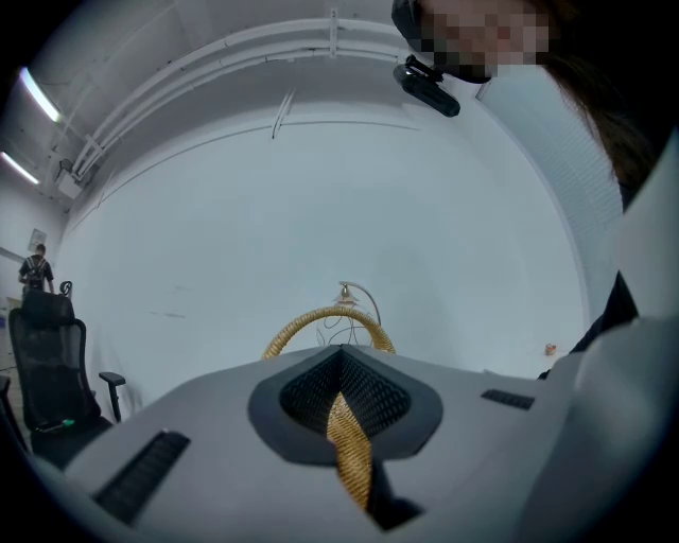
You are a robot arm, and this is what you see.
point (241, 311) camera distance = 48 centimetres
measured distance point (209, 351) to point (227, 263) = 32 centimetres
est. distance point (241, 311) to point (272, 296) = 12 centimetres
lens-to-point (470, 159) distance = 73 centimetres
